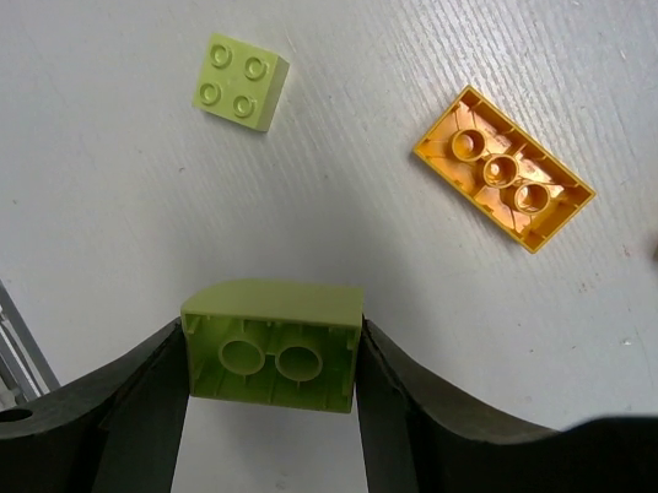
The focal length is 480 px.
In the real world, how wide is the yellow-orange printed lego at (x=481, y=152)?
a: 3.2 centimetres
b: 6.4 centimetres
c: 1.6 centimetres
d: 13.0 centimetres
a
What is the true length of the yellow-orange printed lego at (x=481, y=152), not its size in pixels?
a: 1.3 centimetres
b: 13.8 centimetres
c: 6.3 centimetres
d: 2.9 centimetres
c
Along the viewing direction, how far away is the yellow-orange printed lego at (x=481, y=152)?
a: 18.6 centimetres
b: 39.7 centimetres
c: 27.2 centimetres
a
